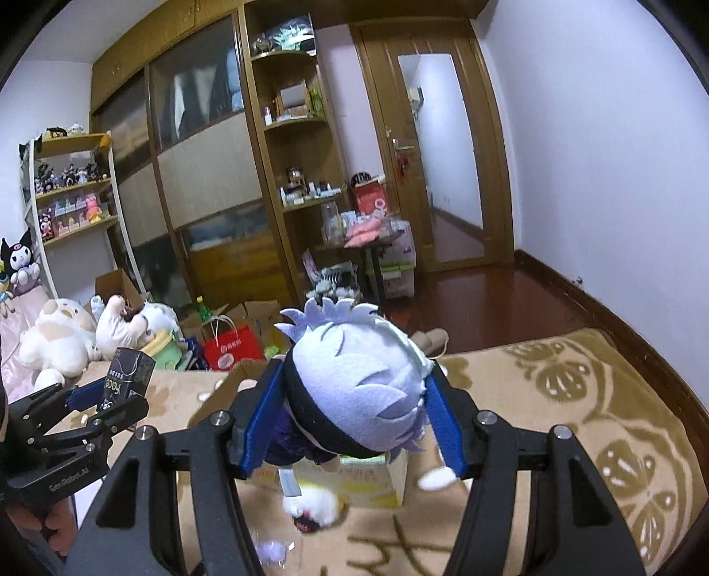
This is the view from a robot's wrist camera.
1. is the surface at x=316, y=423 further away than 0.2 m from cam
No
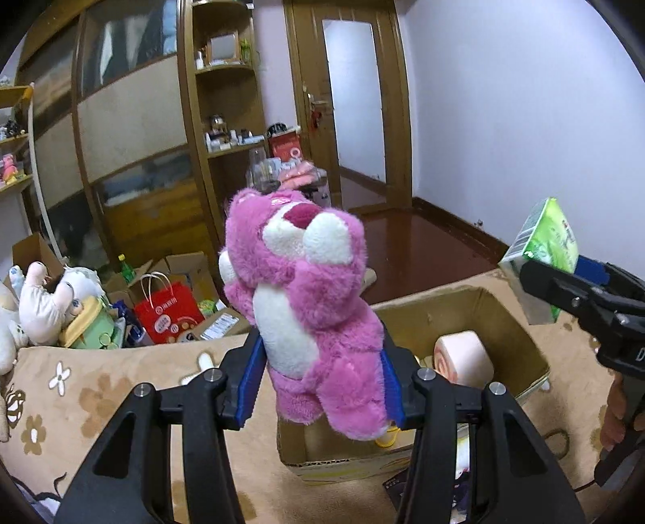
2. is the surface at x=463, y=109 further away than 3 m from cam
No
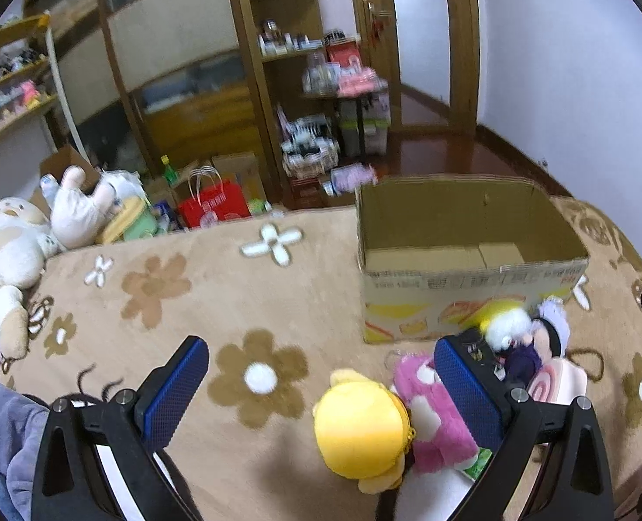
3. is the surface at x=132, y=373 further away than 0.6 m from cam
No
